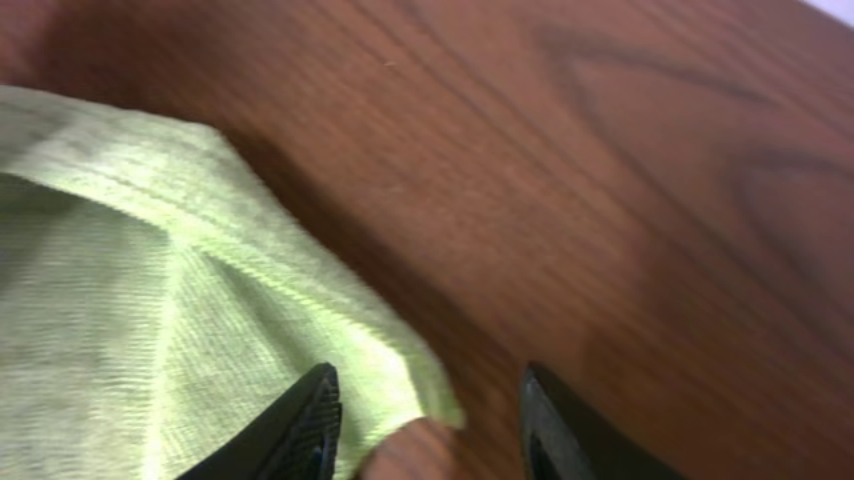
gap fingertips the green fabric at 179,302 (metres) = 0.100
